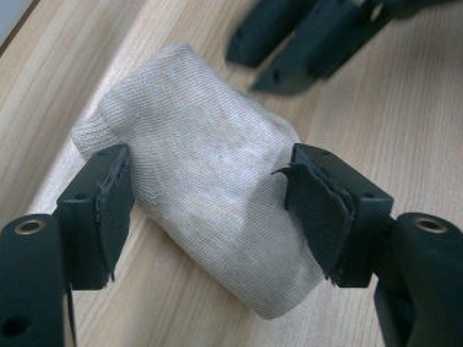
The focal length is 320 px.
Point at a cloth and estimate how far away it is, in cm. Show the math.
Location: (210, 143)
Edge pixels: (169, 234), (278, 118)
Apparent size = √((278 - 169)² + (234 - 118)²) = 159 px
True size ≈ 5.3 cm
Depth = focal length × true size / apparent size = 320 × 5.3 / 159 = 10.7 cm
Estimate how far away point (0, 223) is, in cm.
11.7
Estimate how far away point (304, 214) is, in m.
0.089
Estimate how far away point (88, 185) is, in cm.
7.7
